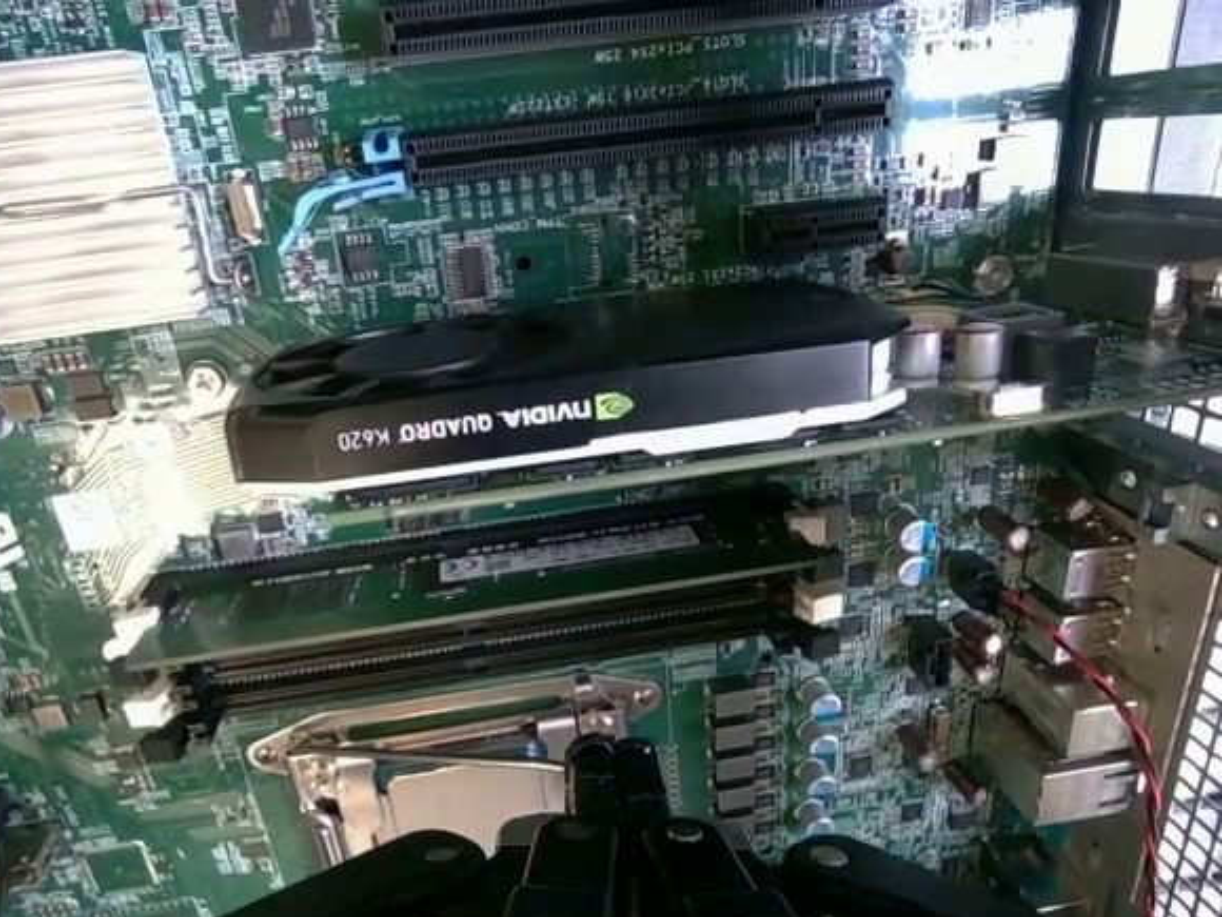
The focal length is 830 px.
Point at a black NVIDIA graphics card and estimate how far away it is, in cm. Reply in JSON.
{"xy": [662, 374], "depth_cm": 10.2}
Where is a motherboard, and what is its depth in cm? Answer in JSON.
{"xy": [138, 199], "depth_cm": 14.2}
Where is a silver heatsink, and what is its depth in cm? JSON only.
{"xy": [34, 163], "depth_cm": 13.8}
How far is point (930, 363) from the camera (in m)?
0.120
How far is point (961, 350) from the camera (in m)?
0.118
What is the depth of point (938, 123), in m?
0.160
